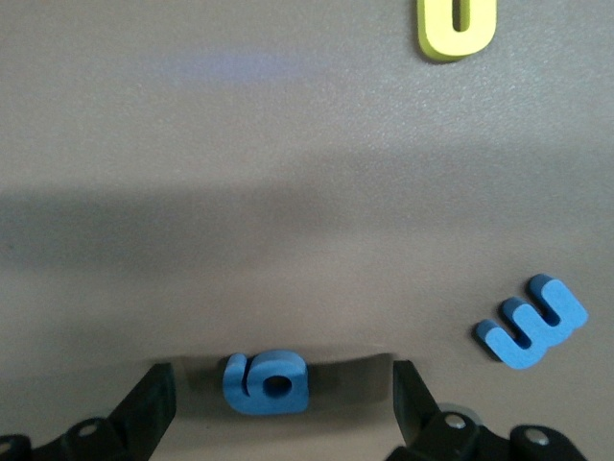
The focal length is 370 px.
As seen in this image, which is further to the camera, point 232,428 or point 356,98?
point 232,428

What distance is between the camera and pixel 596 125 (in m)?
0.136

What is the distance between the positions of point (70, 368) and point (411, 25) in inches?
7.19

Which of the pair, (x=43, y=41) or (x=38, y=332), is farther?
(x=38, y=332)

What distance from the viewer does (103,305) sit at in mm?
143

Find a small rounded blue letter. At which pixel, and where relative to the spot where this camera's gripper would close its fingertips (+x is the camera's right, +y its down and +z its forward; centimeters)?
(267, 385), offset (-0.6, 0.1, -1.7)

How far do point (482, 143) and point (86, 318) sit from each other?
0.164 metres

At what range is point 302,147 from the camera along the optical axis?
0.438 ft

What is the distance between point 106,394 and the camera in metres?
0.151

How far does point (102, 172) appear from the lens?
13.3 centimetres

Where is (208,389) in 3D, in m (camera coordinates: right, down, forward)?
(-0.041, 0.065, 0.152)

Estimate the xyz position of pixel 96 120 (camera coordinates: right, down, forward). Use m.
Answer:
(-0.075, -0.039, 0.129)

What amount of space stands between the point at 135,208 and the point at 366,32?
0.103m

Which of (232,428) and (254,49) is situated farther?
(232,428)

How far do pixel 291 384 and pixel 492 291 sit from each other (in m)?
0.088

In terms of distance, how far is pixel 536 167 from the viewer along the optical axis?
0.138 meters

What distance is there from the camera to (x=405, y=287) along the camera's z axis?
0.478 feet

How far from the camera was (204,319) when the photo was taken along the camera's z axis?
0.145 metres
